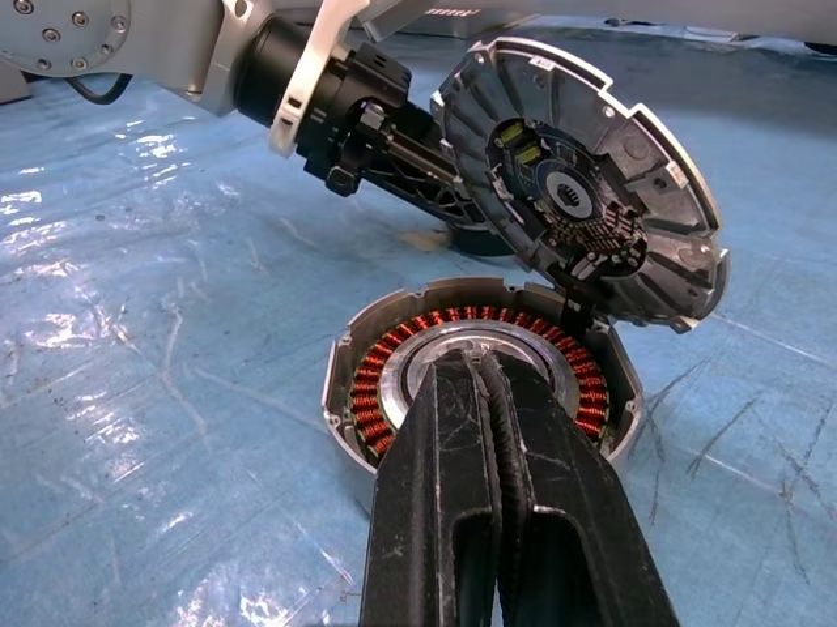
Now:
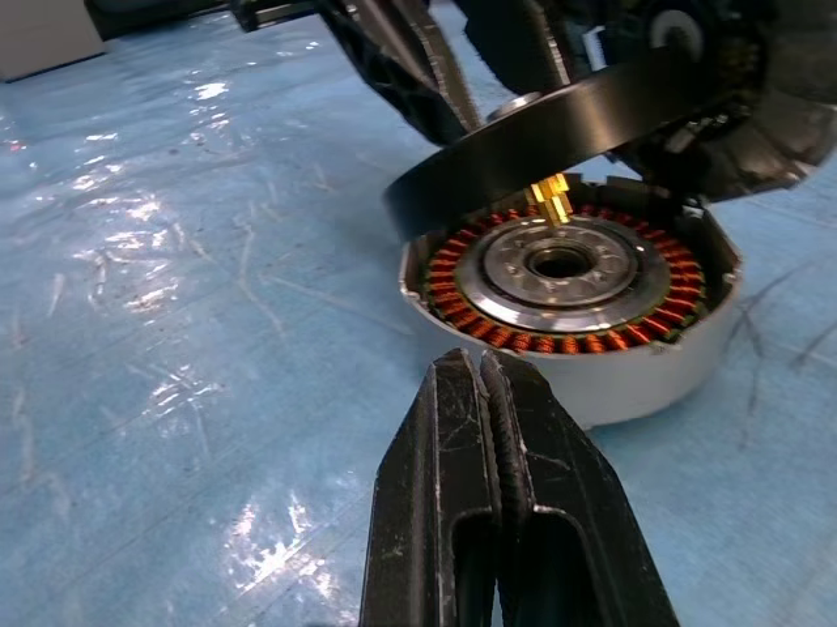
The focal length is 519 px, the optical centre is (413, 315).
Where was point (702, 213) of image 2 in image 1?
[609, 329]
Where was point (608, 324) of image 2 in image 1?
hidden
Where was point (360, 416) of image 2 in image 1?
[282, 533]
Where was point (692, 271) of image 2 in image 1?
[599, 389]
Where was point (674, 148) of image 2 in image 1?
[578, 275]
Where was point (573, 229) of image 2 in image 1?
[492, 340]
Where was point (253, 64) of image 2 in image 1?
[190, 119]
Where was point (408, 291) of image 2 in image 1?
[328, 415]
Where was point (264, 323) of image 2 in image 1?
[187, 424]
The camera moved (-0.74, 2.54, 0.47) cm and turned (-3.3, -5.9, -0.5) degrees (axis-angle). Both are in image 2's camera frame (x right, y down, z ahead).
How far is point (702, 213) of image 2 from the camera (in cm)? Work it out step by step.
Match in image 1: (609, 329)
Lens distortion: small
With the camera's turn undone = (609, 329) rotated by (3.3, 5.9, 0.5) degrees = (673, 301)
Disparity in y = 301 − 213 = 88 px
Pixels from centre = 301 − 315 = -14 px
Depth = (focal length × move down − pixels from centre × move ahead) ÷ disparity = (519 × 2.54 − (-14) × 0.47) ÷ 88 = (1318.26 − (-6.58)) ÷ 88 = 1324.84 ÷ 88 = 15.1 cm
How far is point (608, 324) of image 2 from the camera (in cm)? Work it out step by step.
Match in image 1: hidden, so can't triangulate
Estimated depth ≈ 13.1 cm
